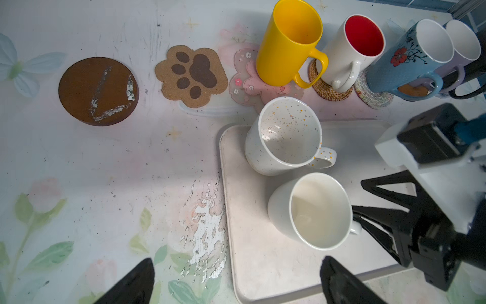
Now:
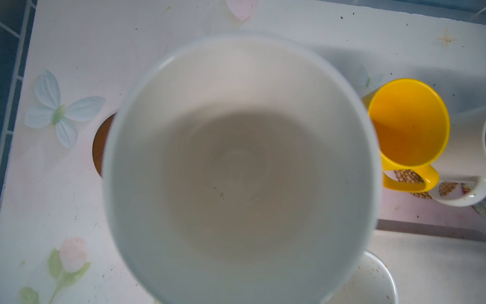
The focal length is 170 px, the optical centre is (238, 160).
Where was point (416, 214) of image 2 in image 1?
[334, 113]
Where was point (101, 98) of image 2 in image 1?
[62, 54]
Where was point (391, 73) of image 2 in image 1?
hidden
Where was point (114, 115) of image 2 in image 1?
[77, 65]
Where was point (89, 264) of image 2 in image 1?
[64, 199]
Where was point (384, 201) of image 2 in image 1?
[311, 106]
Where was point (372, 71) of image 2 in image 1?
hidden
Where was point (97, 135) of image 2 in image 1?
[62, 81]
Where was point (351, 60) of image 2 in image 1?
[267, 20]
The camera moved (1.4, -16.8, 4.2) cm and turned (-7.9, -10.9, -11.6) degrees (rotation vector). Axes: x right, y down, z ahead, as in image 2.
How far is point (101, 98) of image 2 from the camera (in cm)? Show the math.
Same point in image 1: (62, 54)
Lens distortion: small, but non-square pixels can throw off triangulation
Estimated depth ≈ 25.6 cm
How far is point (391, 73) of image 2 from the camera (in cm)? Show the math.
Same point in image 1: hidden, so can't triangulate
Estimated depth ≈ 27.3 cm
